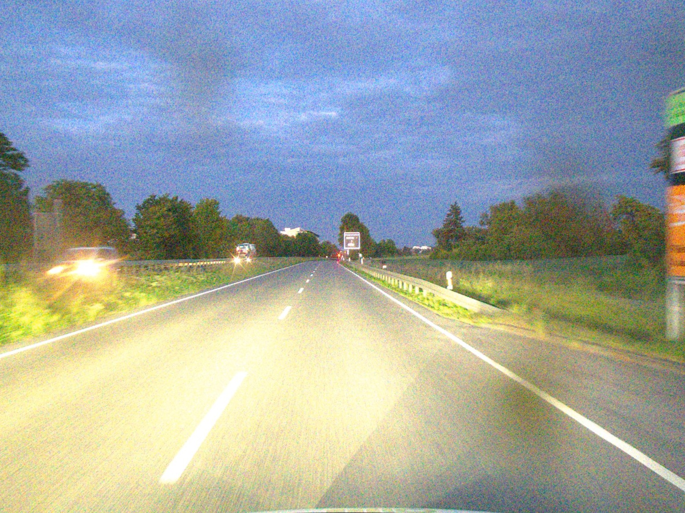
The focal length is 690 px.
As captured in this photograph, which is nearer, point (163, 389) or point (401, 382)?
point (163, 389)

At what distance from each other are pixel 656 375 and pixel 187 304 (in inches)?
572

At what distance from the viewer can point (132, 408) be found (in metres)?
6.83

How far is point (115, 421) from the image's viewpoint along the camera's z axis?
20.6 feet

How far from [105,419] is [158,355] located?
4.06 metres

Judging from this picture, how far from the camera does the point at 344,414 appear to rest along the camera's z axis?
6693mm

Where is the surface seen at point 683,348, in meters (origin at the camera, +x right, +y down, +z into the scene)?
(4.75, 1.23, 9.63)

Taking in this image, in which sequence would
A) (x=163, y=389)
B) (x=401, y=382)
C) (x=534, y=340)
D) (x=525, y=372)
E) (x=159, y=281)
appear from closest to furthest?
(x=163, y=389) → (x=401, y=382) → (x=525, y=372) → (x=534, y=340) → (x=159, y=281)

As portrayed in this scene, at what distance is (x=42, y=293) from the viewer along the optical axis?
47.4ft

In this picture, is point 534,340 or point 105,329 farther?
point 105,329

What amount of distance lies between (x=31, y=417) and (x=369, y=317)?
11.2 meters

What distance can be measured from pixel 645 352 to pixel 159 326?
9.26 metres

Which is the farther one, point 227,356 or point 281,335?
point 281,335

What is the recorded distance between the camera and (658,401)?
7.45 m

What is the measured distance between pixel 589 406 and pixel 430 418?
1.81 m

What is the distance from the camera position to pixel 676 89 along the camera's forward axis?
36.1 feet

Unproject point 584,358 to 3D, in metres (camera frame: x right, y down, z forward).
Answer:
(3.62, 1.46, 10.35)

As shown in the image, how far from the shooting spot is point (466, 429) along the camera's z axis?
20.1ft

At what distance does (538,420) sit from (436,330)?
25.8ft

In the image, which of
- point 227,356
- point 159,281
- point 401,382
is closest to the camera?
point 401,382

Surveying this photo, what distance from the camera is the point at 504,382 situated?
8.44 meters

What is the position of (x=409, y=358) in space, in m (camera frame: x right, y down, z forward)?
(1.00, 1.46, 10.45)

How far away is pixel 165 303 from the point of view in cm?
2080
